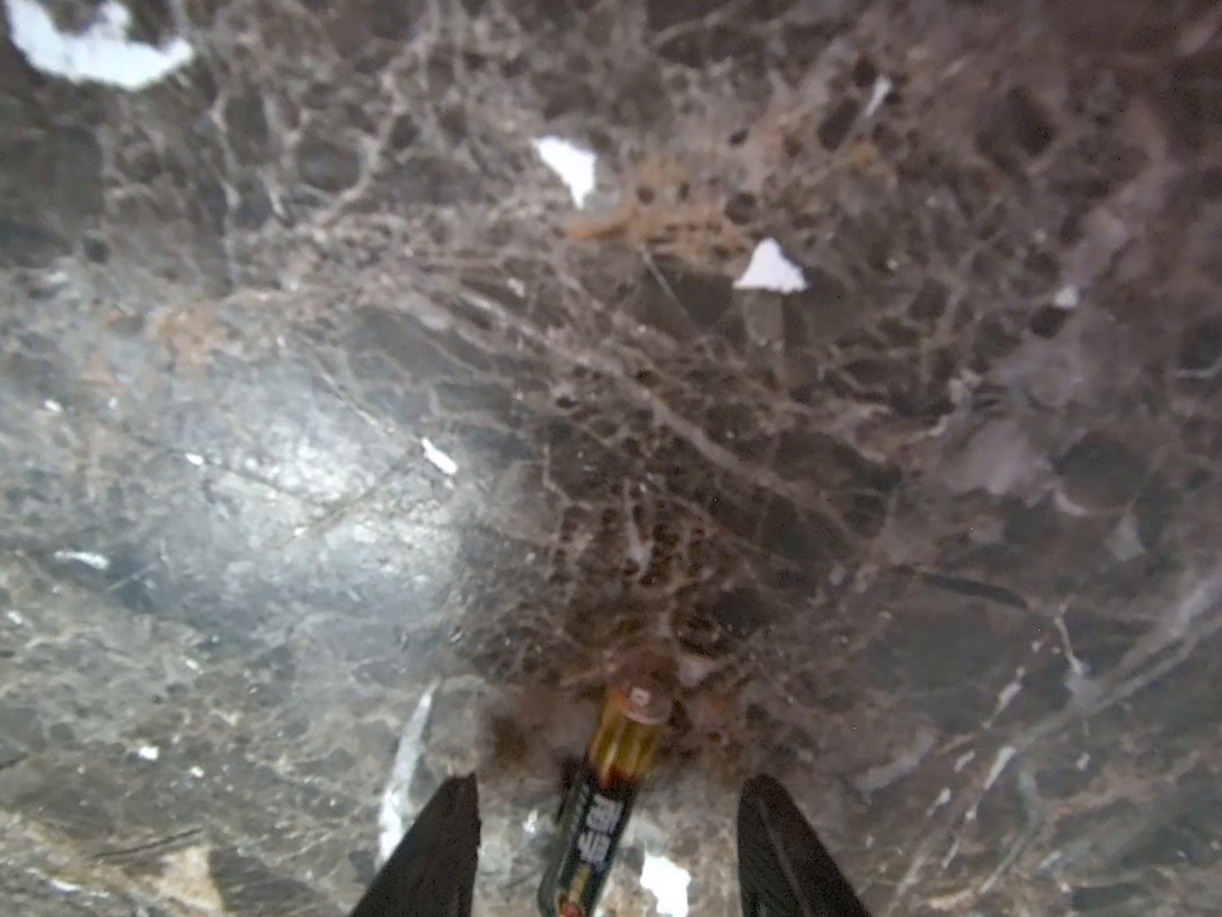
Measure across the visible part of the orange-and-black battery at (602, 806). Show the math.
Real size ≈ 1.1 cm
Opposite edges: (566, 792), (628, 816)
Size in the image = √((628 - 566)² + (816 - 792)²) = 66 px
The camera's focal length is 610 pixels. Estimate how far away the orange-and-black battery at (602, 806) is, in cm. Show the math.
Depth = focal length · real size / size in the image = 610 · 1.1 / 66 = 10.2 cm
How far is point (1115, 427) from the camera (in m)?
0.083
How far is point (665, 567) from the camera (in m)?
0.091
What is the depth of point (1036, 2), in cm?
6.9
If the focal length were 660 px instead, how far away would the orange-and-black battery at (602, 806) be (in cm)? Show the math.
Depth = focal length · real size / size in the image = 660 · 1.1 / 66 = 11.0 cm
